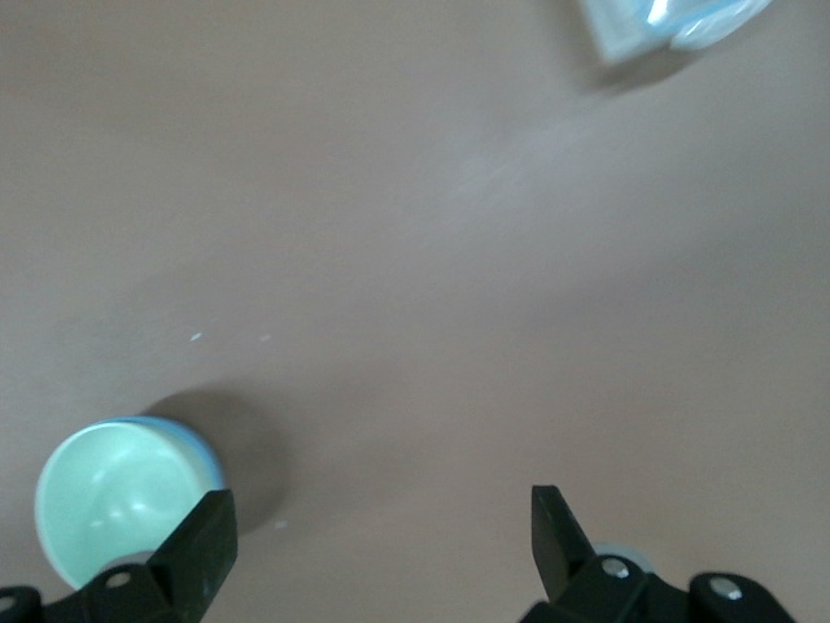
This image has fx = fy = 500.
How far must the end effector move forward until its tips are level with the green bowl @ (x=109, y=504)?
23.9 cm
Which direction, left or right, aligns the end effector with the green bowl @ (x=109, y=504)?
Left
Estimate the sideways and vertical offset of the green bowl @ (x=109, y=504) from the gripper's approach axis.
Left 24.4 cm, then down 12.7 cm
